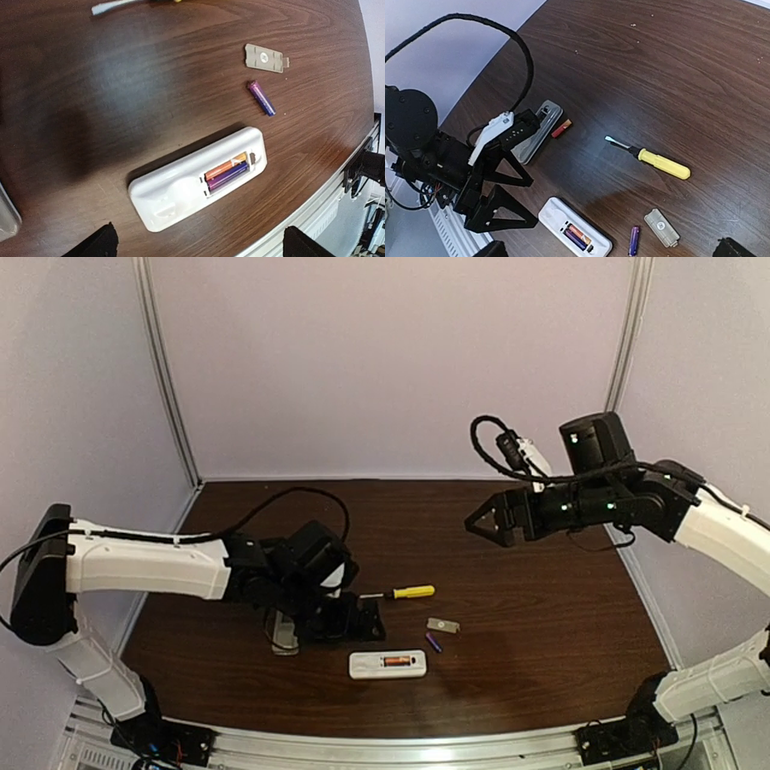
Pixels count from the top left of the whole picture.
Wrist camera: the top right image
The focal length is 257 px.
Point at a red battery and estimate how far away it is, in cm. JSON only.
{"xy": [561, 128], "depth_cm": 46.8}
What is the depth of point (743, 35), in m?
0.429
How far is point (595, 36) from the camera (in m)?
0.564
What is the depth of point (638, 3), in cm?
57.1
